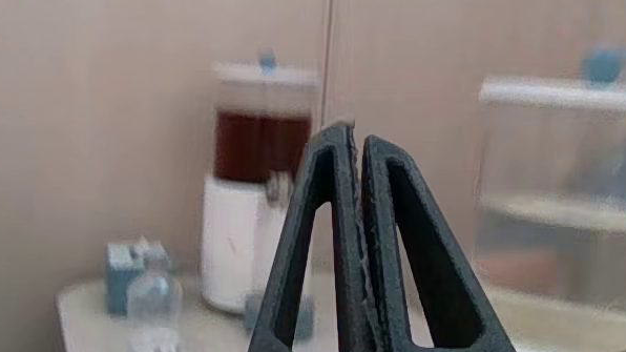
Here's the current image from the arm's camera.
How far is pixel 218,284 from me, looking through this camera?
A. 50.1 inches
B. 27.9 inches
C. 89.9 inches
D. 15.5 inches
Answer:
A. 50.1 inches
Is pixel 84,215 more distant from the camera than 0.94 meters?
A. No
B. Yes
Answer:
B. Yes
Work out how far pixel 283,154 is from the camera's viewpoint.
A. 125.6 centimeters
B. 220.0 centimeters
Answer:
A. 125.6 centimeters
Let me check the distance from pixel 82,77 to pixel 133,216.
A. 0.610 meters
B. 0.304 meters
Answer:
B. 0.304 meters
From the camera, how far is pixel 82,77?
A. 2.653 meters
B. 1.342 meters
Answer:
B. 1.342 meters
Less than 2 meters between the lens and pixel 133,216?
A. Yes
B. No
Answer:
A. Yes
